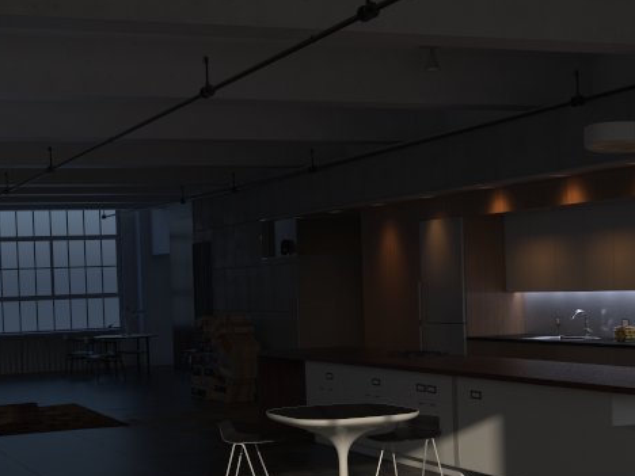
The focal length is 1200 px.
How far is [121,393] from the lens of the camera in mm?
19751

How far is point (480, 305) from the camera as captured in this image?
1419 centimetres

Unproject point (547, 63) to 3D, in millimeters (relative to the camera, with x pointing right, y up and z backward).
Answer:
(2344, 1783, -12710)

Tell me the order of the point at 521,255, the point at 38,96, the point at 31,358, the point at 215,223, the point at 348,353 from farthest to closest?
the point at 31,358 → the point at 215,223 → the point at 521,255 → the point at 348,353 → the point at 38,96

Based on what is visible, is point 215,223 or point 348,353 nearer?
point 348,353

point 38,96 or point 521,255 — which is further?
point 521,255

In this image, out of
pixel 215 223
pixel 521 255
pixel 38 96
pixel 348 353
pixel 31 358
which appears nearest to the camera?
pixel 38 96

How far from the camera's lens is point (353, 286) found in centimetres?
1760

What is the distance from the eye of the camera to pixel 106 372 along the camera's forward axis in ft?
81.0

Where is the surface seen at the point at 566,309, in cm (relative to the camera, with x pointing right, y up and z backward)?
(278, -82, -1369)

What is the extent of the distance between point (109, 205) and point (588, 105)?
1568 cm

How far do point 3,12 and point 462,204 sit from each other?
7711mm

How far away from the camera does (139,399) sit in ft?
61.3

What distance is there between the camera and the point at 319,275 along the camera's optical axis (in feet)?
57.0

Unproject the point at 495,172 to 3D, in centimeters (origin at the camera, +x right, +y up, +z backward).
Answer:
(183, 66, -1266)

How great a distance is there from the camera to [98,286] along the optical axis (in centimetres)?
2693

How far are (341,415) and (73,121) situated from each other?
740 centimetres

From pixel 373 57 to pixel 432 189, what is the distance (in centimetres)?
242

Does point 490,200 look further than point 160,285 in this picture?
No

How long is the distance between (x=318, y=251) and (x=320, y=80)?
625 centimetres

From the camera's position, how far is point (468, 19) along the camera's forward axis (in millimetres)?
8870

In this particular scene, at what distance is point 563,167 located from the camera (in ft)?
38.2

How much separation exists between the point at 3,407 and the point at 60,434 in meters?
3.63
